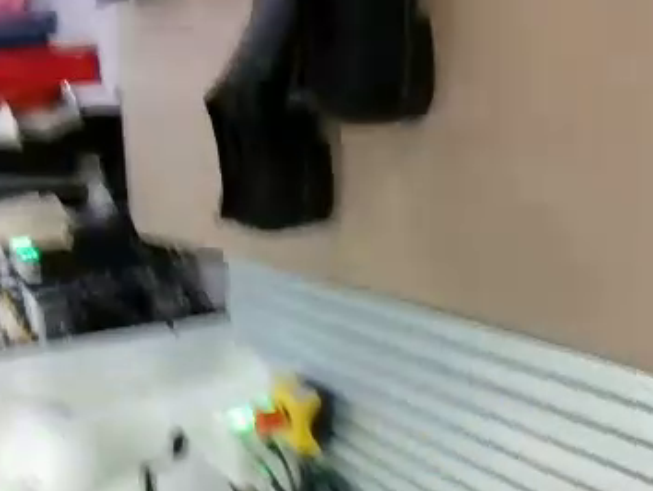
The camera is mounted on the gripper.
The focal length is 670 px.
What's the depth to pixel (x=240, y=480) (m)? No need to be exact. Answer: Estimated at 0.97 m.
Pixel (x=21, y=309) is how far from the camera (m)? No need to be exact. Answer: The camera is 3.25 m from pixel (x=21, y=309).
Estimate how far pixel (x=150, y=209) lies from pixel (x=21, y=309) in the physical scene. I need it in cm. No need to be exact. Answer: The distance is about 263 cm.
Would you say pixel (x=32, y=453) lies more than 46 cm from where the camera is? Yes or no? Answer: Yes.
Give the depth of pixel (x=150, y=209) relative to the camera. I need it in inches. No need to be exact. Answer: Around 39 in.
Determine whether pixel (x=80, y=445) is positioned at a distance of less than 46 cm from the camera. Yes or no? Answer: No.
